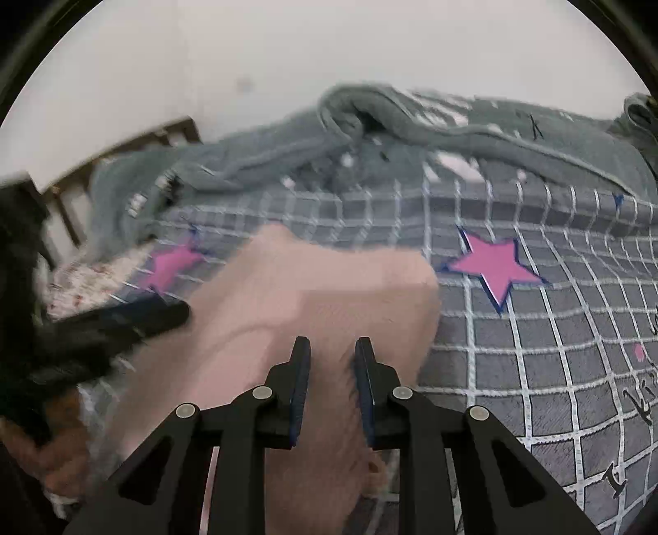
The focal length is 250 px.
> How far into the scene is point (188, 119), counting from the camera? Answer in a sentence.
I'd say 82.8 cm.
> So how far is point (188, 119) from point (291, 425)? Tell me briefly.
roughly 125.5 cm
> From this vantage point, how far off is point (327, 220)? Tell me briefly.
Around 36.9 cm.
> how far is it point (314, 169) to point (230, 257)
Tell me briefly.
Roughly 19.5 cm in a straight line.
> I want to know how far point (314, 169) is from the camera. Tell me briefly.
Roughly 38.8 cm.
> Which is the more distant of point (291, 425) and point (395, 356)? Answer in a sentence.
Point (395, 356) is farther.
> Between point (327, 220) and point (447, 262), how far is it? Tell me briefly.
approx 18.9 cm
